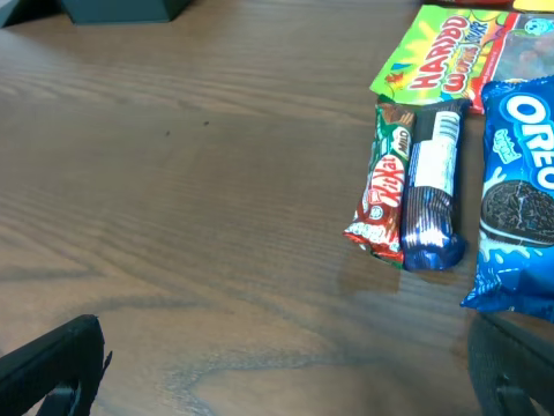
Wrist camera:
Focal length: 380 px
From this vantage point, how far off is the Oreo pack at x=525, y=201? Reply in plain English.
About 19.6 cm.
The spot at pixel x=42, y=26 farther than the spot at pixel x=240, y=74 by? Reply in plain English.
The spot at pixel x=42, y=26 is 20.2 cm farther back.
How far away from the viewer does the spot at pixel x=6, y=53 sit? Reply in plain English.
The camera is 55.5 cm from the spot at pixel x=6, y=53.
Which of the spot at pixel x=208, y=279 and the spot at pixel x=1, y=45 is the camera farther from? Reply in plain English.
The spot at pixel x=1, y=45 is the farther one.
